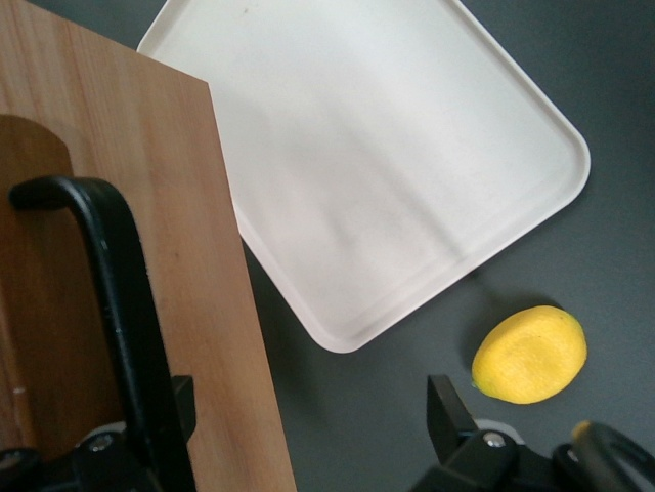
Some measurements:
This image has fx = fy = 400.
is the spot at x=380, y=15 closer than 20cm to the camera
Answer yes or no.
no
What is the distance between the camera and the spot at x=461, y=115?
30.3cm
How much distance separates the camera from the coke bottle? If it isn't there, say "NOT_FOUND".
NOT_FOUND
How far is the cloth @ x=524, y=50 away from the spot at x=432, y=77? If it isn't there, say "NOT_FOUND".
NOT_FOUND
